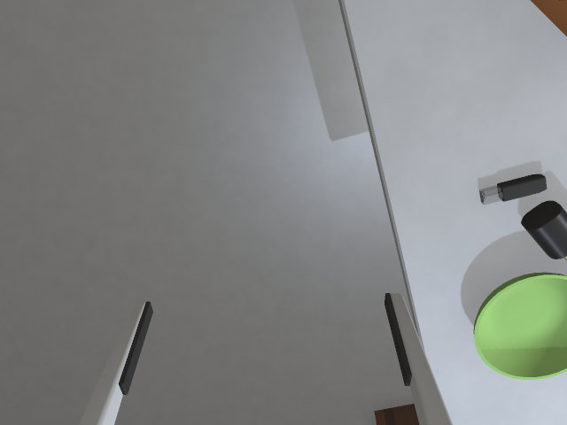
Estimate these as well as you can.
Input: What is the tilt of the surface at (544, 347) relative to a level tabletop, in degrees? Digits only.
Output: 41
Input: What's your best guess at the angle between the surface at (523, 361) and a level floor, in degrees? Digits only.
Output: 54
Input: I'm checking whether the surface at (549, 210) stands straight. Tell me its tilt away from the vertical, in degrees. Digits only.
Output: 0
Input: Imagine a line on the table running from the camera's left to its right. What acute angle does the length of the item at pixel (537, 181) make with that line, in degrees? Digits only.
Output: 17
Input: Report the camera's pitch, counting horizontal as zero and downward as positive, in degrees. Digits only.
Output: 68
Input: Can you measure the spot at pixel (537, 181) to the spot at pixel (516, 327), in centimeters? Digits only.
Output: 14.5
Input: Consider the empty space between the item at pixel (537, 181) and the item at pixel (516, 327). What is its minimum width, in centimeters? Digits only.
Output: 6.5
